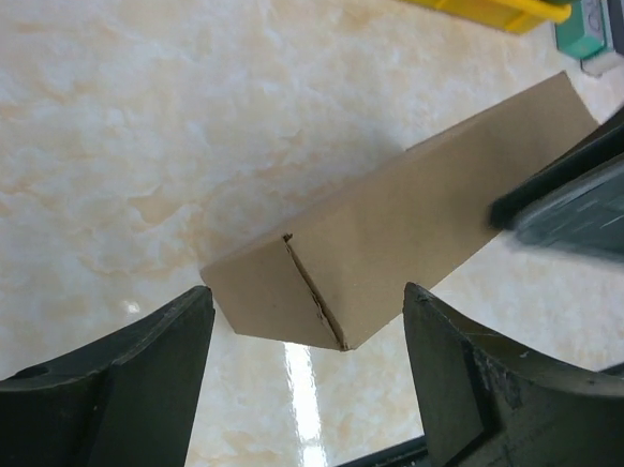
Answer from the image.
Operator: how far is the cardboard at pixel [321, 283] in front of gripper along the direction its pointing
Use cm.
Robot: 2.6
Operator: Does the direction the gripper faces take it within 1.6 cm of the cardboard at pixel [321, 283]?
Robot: no
